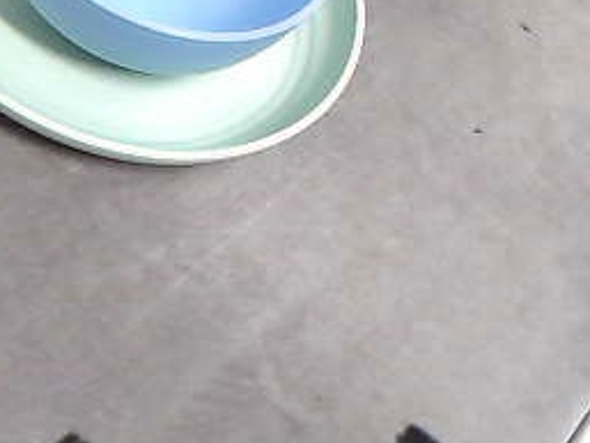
What's the depth to the spot at (327,239)?
Answer:
16.1 inches
How far is the spot at (352,249) from the spot at (373,306)?
Answer:
1.0 inches
what is distance of the spot at (352,249) to the camera
Answer:
16.2 inches
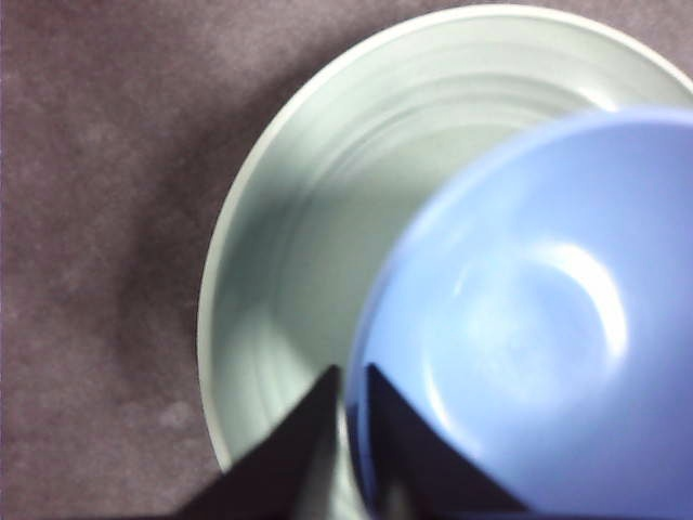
What's the depth to the spot at (670,35)?
Answer:
7.7 inches
How far is the spot at (305,339) from the spot at (474,480)?
Answer:
3.5 inches
what is distance of the spot at (164,177) to the camera
Answer:
6.1 inches
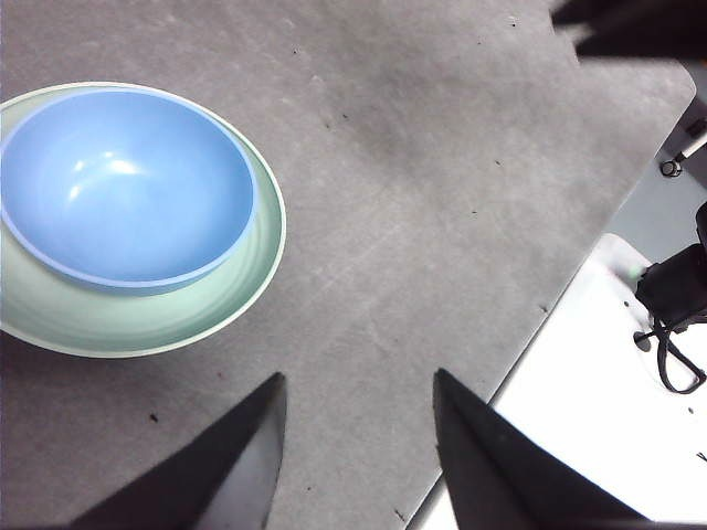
What's the depth to the spot at (129,197)?
Answer:
12.6 inches
How far is the spot at (419,447) from the spot at (137,176)?
Answer:
10.1 inches
what is distance of the spot at (419,447) to the camera
Answer:
13.3 inches
